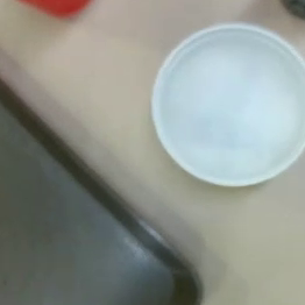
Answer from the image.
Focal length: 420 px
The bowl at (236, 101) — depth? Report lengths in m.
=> 0.32
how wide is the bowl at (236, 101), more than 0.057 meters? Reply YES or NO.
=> YES
